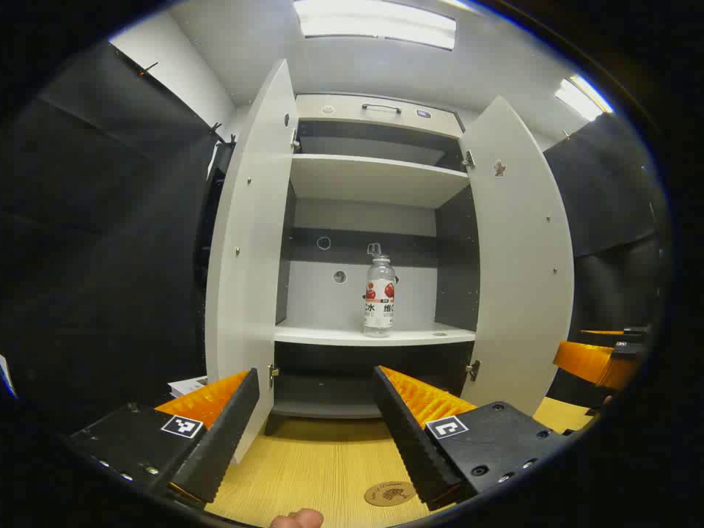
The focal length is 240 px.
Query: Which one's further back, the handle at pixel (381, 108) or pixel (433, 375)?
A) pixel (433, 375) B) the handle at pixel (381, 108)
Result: A
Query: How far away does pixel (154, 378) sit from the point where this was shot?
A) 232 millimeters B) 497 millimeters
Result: B
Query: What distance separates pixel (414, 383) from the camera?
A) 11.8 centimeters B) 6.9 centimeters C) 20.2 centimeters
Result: A
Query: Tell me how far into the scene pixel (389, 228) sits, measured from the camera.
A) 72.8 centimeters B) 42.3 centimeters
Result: A
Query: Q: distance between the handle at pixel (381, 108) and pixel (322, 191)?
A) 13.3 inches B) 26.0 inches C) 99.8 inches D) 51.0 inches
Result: A
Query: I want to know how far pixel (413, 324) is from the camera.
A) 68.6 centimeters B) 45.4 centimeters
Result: A
